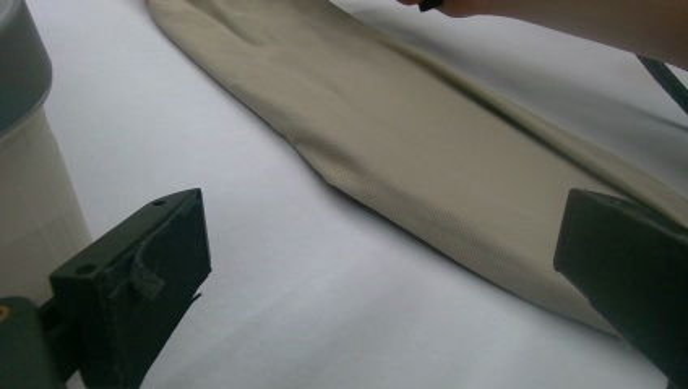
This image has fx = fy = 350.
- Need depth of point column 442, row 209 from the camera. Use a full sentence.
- From the lens, point column 442, row 209 is about 18.2 cm away.
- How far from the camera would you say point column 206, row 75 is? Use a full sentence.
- From where the picture was taken, point column 206, row 75 is about 23.1 cm away.
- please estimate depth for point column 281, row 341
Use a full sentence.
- From the viewpoint of this photo, point column 281, row 341 is 12.3 cm away.
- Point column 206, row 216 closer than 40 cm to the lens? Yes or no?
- Yes
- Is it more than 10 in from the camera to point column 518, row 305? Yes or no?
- No
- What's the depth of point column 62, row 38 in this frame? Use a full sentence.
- Point column 62, row 38 has a depth from the camera of 22.9 cm.
